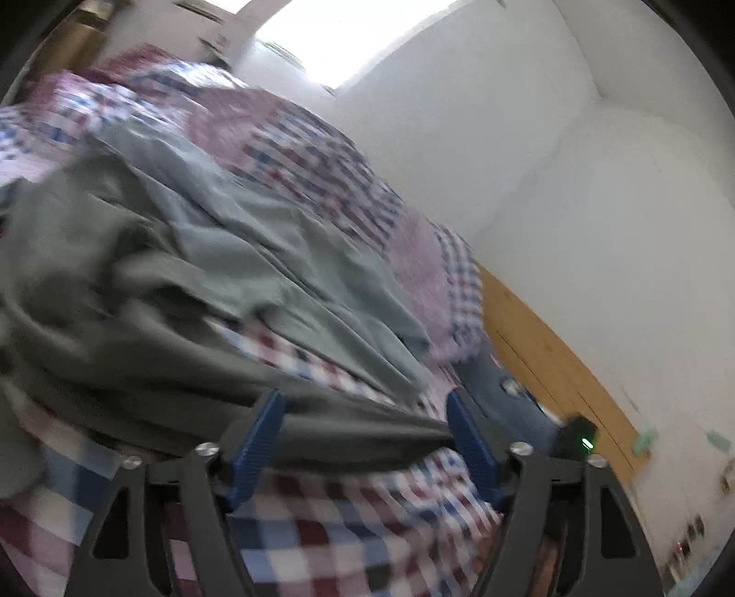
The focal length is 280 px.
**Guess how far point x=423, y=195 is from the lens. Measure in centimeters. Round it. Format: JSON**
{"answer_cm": 133}

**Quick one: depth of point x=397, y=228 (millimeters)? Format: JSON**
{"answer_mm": 951}

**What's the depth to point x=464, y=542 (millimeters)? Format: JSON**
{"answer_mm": 258}

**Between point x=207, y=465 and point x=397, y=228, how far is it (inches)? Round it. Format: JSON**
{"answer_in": 38}

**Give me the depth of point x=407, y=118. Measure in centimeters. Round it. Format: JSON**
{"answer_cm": 105}

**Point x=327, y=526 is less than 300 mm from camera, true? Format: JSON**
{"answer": true}

